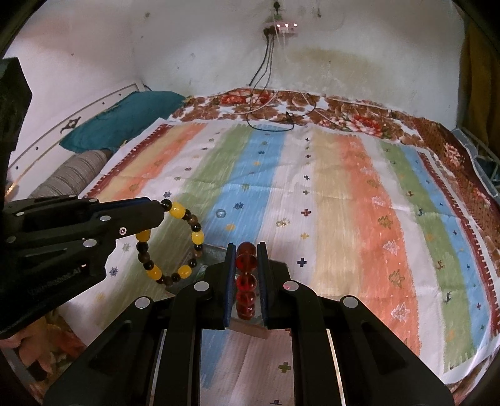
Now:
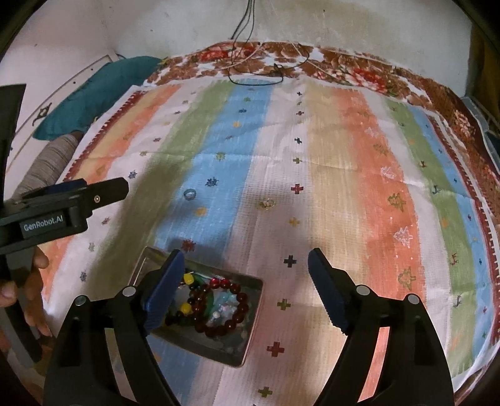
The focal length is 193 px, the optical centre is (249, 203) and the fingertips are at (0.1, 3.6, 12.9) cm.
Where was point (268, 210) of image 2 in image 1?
[284, 227]
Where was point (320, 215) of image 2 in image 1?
[324, 231]
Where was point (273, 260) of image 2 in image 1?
[289, 263]
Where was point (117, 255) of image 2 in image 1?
[152, 256]
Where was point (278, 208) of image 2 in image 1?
[291, 226]
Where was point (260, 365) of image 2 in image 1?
[279, 343]
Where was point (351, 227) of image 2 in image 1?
[348, 240]
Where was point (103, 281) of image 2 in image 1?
[136, 276]
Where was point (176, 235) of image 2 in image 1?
[209, 242]
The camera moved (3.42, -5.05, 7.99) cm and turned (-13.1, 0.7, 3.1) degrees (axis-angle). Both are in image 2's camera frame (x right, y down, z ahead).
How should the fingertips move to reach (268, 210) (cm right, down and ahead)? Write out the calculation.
In image 1: (284, 227)
Lens distortion: small
Without the rotation = (284, 227) rotated by (13.1, -0.7, -3.1) degrees = (282, 181)
Shift in y = 181 − 210 = -29 px
Pixels from centre = 181 − 203 = -22 px
Depth = (focal length × move down − pixels from centre × move ahead) / shift = (193 × (-5.05) − (-22) × 7.99) / (-29) = (-974.65 − (-175.78)) / (-29) = -798.87 / (-29) = 27.5 cm
Right of the camera = (x − centre x) × depth / focal length = (268 − 249) × 27.5 / 193 = 2.7 cm
Down from the camera = (y − centre y) × depth / focal length = (210 − 203) × 27.5 / 193 = 1.0 cm
Offset = (right, down, depth) − fingertips = (2.7, 1.0, 27.5) − (0.1, 3.6, 12.9) = (2.6, -2.6, 14.6) cm
Between the fingers? no
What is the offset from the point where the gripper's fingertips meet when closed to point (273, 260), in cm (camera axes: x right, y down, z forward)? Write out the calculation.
In image 1: (289, 263)
Lens distortion: small
Without the rotation = (289, 263) rotated by (13.1, -0.7, -3.1) degrees = (287, 215)
Shift in y = 215 − 260 = -45 px
Pixels from centre = 215 − 203 = 12 px
Depth = (focal length × move down − pixels from centre × move ahead) / shift = (193 × (-5.05) − 12 × 7.99) / (-45) = (-974.65 − 95.88) / (-45) = -1070.53 / (-45) = 23.8 cm
Right of the camera ≈ 3.1 cm
Down from the camera ≈ 7.3 cm
Offset = (right, down, depth) − fingertips = (3.1, 7.3, 23.8) − (0.1, 3.6, 12.9) = (3.0, 3.7, 10.9) cm
Between the fingers? no
